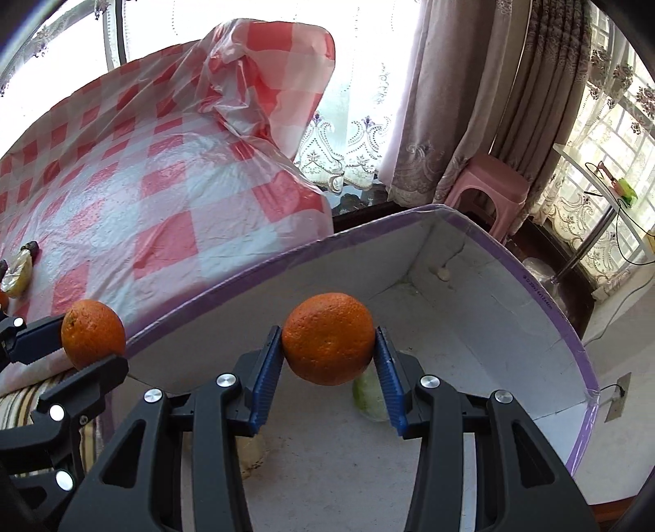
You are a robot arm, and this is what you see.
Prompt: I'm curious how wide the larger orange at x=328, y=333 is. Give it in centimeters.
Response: 4.0 centimeters

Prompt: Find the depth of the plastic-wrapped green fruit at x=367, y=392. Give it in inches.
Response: 7.1 inches

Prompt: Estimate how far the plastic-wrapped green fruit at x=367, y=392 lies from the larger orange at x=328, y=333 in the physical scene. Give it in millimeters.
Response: 111 millimeters

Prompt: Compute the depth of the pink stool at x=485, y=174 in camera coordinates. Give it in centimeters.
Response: 76.0 centimeters

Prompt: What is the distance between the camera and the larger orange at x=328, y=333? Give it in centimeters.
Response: 10.1 centimeters

